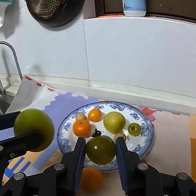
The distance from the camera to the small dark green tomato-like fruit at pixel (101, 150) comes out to 4.3 inches.
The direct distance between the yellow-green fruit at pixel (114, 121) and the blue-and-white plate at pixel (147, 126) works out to 3.2 inches.
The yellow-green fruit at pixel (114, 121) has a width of 1.8 inches.
